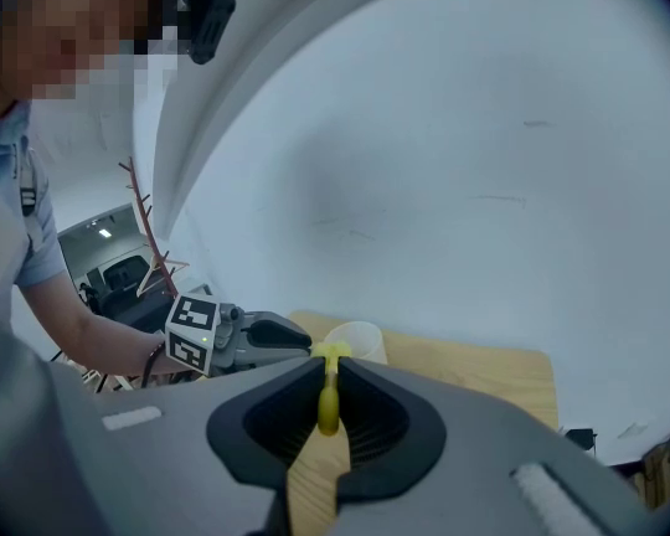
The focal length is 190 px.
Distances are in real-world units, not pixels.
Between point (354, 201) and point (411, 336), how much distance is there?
0.271m

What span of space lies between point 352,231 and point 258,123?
1.134ft

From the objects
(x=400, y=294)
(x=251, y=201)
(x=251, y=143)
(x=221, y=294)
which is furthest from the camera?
(x=221, y=294)

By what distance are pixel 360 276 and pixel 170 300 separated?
4.210ft

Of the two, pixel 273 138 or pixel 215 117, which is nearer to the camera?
pixel 273 138

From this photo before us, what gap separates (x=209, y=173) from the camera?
0.594 metres

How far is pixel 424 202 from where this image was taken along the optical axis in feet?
0.822

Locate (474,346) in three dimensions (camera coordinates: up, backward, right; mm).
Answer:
(-132, -260, 234)

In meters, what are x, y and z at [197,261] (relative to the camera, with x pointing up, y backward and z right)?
(0.051, -1.228, -1.034)

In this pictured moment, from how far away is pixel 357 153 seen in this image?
0.902 feet

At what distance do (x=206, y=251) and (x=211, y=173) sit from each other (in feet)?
1.840

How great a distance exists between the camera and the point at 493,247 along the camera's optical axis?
0.215m

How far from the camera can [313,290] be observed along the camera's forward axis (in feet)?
1.606

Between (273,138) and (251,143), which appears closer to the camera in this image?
(273,138)

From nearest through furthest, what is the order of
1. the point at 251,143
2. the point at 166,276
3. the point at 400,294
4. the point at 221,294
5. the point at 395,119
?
the point at 395,119, the point at 400,294, the point at 251,143, the point at 166,276, the point at 221,294

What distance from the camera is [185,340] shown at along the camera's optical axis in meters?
0.173

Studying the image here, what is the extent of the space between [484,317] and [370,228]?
0.244 metres

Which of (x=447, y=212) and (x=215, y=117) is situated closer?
(x=447, y=212)

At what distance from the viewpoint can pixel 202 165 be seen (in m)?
0.606

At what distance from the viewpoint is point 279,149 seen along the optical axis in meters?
0.359

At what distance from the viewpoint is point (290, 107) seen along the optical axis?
0.297 metres

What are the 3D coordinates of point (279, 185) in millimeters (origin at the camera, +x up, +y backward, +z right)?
(192, -404, -128)

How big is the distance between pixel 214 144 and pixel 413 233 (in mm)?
683
